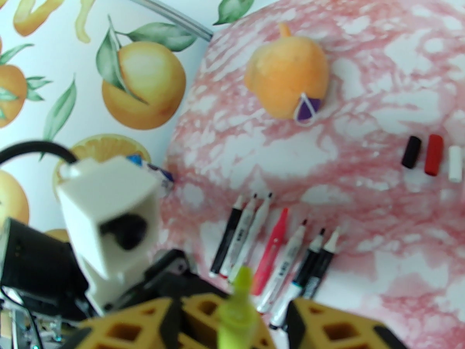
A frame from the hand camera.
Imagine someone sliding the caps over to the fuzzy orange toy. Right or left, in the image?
Left.
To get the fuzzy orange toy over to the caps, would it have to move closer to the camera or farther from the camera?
Closer.
